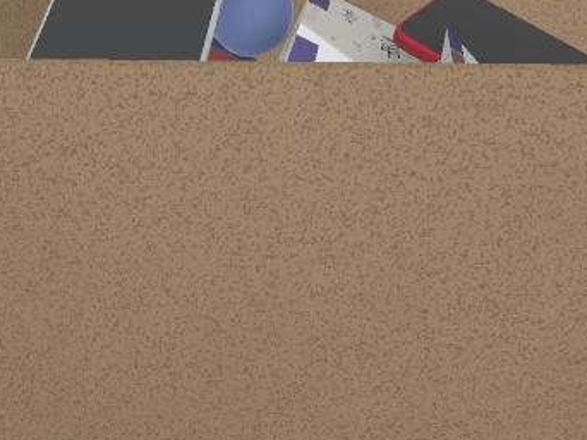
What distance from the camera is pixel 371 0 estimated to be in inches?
21.92

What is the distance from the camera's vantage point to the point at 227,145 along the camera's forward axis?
0.28 m

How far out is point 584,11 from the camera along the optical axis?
553mm

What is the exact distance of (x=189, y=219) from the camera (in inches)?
11.74

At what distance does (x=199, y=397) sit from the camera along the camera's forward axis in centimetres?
34.2

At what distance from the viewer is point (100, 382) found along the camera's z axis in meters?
0.34

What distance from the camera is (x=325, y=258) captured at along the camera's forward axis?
30.2 centimetres

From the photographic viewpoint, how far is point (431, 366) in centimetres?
32.4
